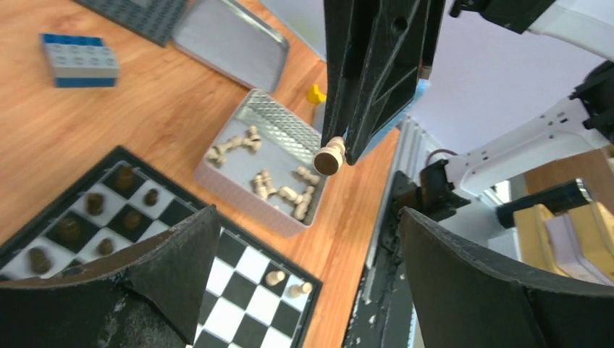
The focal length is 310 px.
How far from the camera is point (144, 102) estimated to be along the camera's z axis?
425 mm

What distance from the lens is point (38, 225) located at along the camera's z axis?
0.29 metres

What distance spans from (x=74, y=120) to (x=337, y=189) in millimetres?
392

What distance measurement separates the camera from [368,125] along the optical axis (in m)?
0.19

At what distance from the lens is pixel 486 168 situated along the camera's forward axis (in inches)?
18.42

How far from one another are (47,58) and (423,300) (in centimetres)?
45.3

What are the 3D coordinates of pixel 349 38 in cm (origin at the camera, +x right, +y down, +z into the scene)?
(2.1, -7.9, 17.9)

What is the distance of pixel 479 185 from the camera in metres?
0.49

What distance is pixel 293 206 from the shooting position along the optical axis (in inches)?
19.31

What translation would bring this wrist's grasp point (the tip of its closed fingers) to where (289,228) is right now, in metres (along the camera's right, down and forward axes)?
(-0.031, 0.054, 0.290)

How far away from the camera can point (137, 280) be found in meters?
0.08

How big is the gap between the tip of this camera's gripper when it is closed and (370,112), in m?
0.07

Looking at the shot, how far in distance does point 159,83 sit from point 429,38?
38.8 cm

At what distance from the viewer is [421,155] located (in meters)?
0.79

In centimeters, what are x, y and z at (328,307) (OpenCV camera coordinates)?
(2.3, 19.0, 45.4)

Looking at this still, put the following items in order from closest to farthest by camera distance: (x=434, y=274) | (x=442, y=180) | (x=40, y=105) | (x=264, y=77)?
(x=434, y=274) → (x=40, y=105) → (x=442, y=180) → (x=264, y=77)

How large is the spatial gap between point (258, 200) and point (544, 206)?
72.6 cm

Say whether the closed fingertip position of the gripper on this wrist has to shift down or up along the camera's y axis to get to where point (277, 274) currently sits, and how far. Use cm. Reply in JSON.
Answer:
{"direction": "down", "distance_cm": 10.1}

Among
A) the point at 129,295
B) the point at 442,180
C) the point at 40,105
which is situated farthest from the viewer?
the point at 442,180

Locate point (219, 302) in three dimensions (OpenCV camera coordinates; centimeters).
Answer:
(-10.5, 14.2, 35.3)

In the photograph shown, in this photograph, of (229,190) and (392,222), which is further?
(392,222)

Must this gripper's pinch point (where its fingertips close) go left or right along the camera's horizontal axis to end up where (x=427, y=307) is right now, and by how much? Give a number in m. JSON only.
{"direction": "right", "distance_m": 0.043}

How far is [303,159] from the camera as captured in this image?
0.55 m

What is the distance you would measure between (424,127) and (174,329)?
842 mm

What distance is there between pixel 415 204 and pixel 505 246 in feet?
1.15

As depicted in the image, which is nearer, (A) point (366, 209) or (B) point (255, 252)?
(B) point (255, 252)
